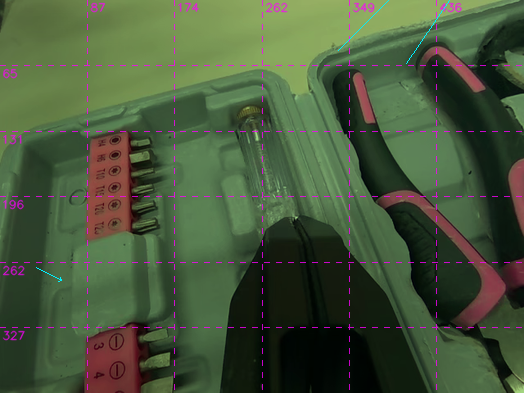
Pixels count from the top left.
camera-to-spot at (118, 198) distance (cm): 11.8
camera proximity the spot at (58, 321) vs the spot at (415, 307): spot at (415, 307)
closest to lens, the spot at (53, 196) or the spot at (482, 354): spot at (482, 354)
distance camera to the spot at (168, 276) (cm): 11.0
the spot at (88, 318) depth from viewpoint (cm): 9.8
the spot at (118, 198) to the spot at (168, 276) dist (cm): 3.4
